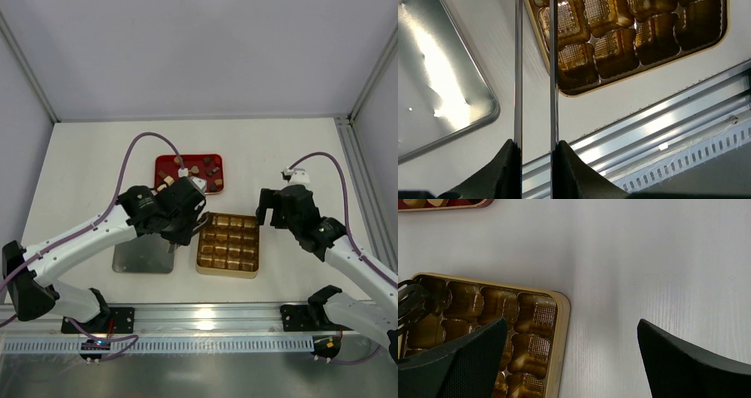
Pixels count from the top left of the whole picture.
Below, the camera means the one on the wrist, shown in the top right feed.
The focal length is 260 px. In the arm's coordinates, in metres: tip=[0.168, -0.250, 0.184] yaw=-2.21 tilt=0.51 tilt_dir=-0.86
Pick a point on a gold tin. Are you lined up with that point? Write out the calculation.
Gold tin: pixel (722, 14)
Spot straight below the gripper: (520, 77)
Error right in the image ≈ 0.193 m
Error up in the image ≈ 0.070 m
Image right, in the arm's axes = (cos(yaw), sin(yaw)) = (cos(-2.21), sin(-2.21)) = (-0.597, -0.803)
Image up, in the arm's axes = (-sin(yaw), cos(yaw)) = (0.803, -0.597)
Move = error right × image right + error up × image up = 0.193 × (-0.597, -0.803) + 0.070 × (0.803, -0.597) = (-0.059, -0.197) m
Goal = tip + move = (0.168, -0.250) + (-0.059, -0.197) = (0.109, -0.447) m
Length of the move = √((-0.059)² + (-0.197)²) = 0.206 m
Lined up (within 0.02 m)? 0.206 ≥ 0.02, so no
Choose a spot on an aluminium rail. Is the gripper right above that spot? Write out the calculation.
Aluminium rail: pixel (661, 127)
Spot straight below the gripper: (520, 77)
Error right in the image ≈ 0.193 m
Error up in the image ≈ -0.077 m
Image right, in the arm's axes = (cos(yaw), sin(yaw)) = (cos(-2.21), sin(-2.21)) = (-0.597, -0.803)
Image up, in the arm's axes = (-sin(yaw), cos(yaw)) = (0.803, -0.597)
Move = error right × image right + error up × image up = 0.193 × (-0.597, -0.803) + (-0.077) × (0.803, -0.597) = (-0.177, -0.109) m
Goal = tip + move = (0.168, -0.250) + (-0.177, -0.109) = (-0.009, -0.359) m
Length of the move = √((-0.177)² + (-0.109)²) = 0.208 m
Lined up (within 0.02 m)? 0.208 ≥ 0.02, so no
